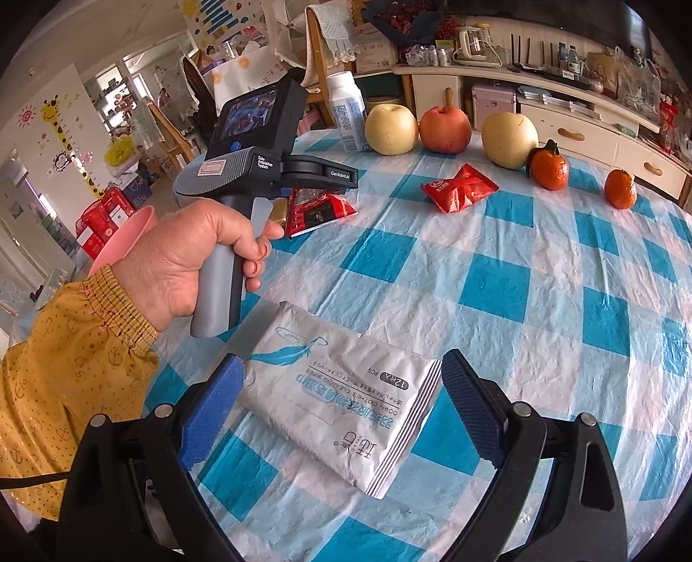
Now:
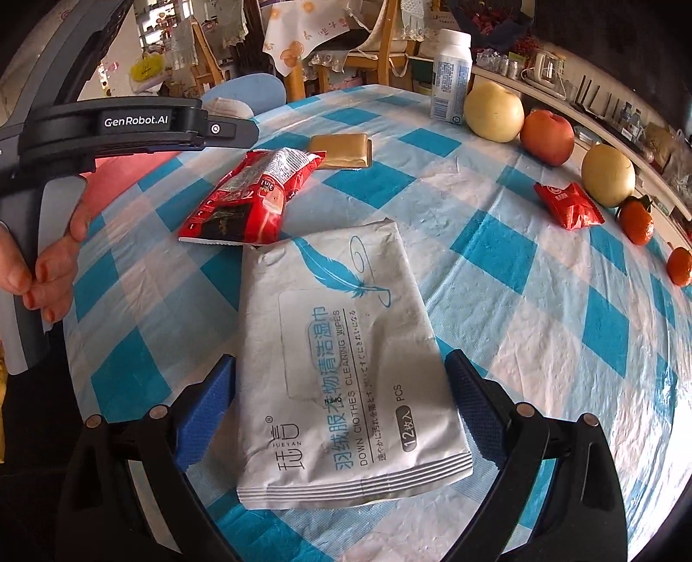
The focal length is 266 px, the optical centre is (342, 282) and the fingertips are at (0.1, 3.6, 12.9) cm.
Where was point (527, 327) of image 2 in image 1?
[396, 305]
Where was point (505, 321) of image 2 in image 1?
[376, 306]
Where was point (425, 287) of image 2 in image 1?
[319, 298]
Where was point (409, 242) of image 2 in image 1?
[312, 271]
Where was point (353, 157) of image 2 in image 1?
[278, 220]
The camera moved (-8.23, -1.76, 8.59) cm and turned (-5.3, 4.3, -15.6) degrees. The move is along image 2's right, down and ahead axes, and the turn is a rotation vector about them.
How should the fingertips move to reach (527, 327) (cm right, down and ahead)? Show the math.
Same point in image 1: (396, 305)
Lens distortion: too large to triangulate
Depth by eye ≈ 12.3 cm
Right of the camera ≈ 10.5 cm
Down from the camera ≈ 2.6 cm
From the fingertips = (right, down, depth) - fingertips = (10.5, 2.6, 12.3) - (0.1, 3.6, 12.9) = (10.4, -1.0, -0.6) cm
Would the fingertips close on that exact spot? no
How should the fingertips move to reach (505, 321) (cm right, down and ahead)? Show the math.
Same point in image 1: (376, 306)
Lens distortion: too large to triangulate
Depth by eye ≈ 12.6 cm
Right of the camera ≈ 9.1 cm
Down from the camera ≈ 2.2 cm
From the fingertips = (right, down, depth) - fingertips = (9.1, 2.2, 12.6) - (0.1, 3.6, 12.9) = (9.0, -1.4, -0.3) cm
Would the fingertips close on that exact spot? no
